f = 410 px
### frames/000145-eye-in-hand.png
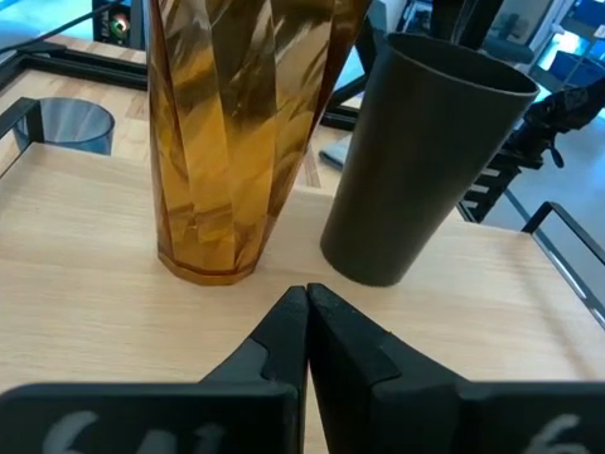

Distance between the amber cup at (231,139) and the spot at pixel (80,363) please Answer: 11.7 centimeters
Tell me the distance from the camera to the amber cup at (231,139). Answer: 16.3 centimeters
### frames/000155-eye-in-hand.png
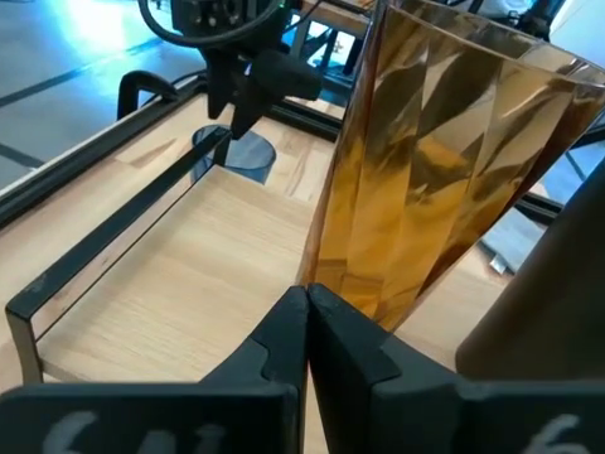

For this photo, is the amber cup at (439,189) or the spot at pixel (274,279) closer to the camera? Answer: The amber cup at (439,189)
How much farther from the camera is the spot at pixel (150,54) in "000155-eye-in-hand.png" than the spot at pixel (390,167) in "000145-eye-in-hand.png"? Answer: 273.5 centimeters
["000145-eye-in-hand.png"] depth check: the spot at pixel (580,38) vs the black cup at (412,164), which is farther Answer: The spot at pixel (580,38)
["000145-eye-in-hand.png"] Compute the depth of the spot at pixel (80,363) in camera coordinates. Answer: 16.9 centimeters
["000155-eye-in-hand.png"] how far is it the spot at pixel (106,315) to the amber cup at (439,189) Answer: 16.2 centimeters
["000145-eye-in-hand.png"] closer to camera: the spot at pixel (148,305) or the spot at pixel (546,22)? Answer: The spot at pixel (148,305)
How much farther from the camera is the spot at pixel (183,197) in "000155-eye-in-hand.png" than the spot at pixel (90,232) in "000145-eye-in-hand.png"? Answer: 5.6 centimeters
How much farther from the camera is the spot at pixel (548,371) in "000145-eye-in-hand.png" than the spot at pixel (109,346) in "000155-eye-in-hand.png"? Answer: 6.8 centimeters
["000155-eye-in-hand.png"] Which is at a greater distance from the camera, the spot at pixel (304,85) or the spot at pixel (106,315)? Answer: The spot at pixel (304,85)
